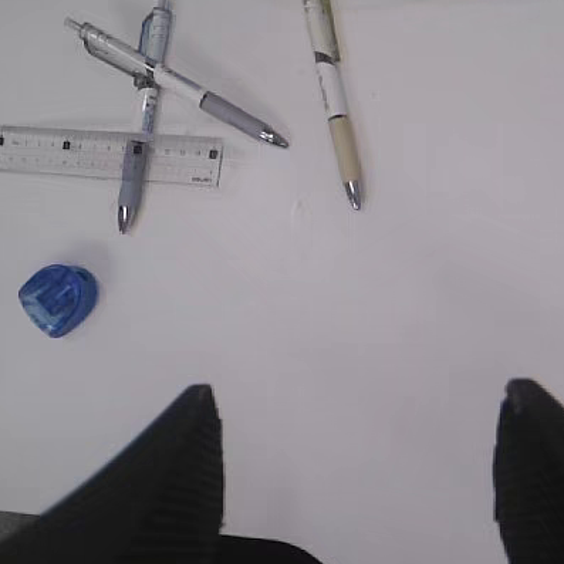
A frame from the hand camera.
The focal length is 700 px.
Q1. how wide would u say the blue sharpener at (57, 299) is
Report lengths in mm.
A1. 43 mm

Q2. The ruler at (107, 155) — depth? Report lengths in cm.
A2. 43.0 cm

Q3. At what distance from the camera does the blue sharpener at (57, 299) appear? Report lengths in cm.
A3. 41.6 cm

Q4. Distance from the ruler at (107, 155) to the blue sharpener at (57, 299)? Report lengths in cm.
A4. 9.2 cm

